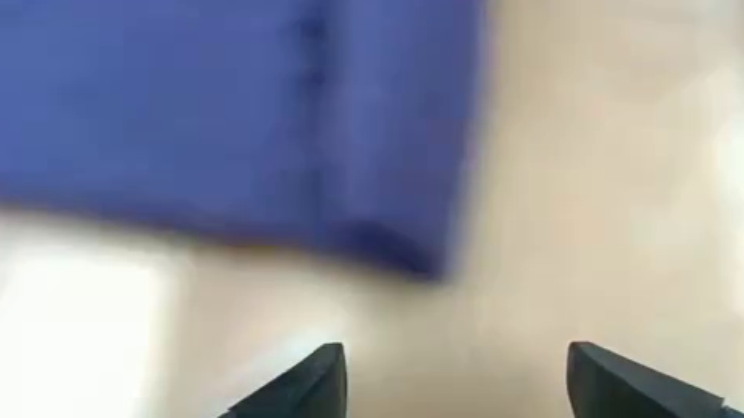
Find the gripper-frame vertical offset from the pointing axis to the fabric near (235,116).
up by 5.1 cm
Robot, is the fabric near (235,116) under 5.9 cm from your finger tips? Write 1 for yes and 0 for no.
0
